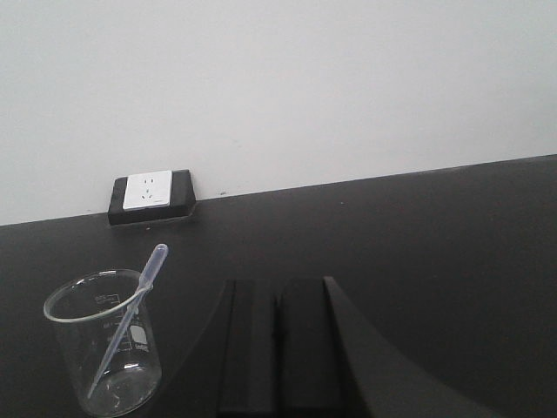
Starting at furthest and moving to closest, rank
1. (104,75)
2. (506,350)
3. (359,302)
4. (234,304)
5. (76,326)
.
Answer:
(104,75) > (359,302) > (506,350) > (76,326) > (234,304)

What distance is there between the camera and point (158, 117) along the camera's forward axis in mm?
821

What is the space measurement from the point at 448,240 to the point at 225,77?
1.613 feet

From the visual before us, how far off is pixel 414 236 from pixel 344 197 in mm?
209

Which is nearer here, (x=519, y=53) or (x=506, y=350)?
(x=506, y=350)

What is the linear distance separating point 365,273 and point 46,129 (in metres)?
0.666

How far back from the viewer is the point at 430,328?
38.7 centimetres

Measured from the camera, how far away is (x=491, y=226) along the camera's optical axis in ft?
1.907

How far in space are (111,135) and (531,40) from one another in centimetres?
80.3

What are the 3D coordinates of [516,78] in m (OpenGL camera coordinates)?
(0.449, 0.221, -0.816)

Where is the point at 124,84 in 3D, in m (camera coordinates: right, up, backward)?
(-0.286, 0.208, -0.802)

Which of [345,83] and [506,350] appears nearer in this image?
[506,350]

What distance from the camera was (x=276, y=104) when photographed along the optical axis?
0.821 metres

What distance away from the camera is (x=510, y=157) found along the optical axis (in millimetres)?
862

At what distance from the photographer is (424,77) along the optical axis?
0.814 m

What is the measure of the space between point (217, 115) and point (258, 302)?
2.465 feet

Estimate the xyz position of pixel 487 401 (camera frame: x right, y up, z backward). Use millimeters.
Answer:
(145, -144, -301)

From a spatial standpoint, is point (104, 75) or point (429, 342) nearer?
point (429, 342)

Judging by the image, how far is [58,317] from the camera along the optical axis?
1.103 ft

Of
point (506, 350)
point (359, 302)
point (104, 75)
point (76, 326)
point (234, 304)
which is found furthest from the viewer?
point (104, 75)

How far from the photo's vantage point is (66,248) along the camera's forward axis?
2.302 feet

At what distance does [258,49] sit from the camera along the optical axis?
79.2 centimetres

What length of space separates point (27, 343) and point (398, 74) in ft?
2.349
